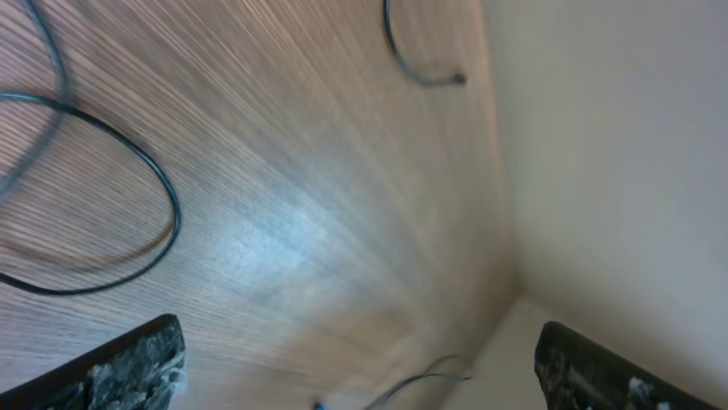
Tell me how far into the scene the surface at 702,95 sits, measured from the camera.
28.9 centimetres.
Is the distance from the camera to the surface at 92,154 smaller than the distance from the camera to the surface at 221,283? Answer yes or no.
Yes.
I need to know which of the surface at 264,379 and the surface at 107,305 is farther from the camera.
The surface at 264,379.
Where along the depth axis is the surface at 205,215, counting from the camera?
23.4 centimetres.
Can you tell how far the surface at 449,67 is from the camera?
34.6 centimetres.
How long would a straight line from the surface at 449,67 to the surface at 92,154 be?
29.0 centimetres.
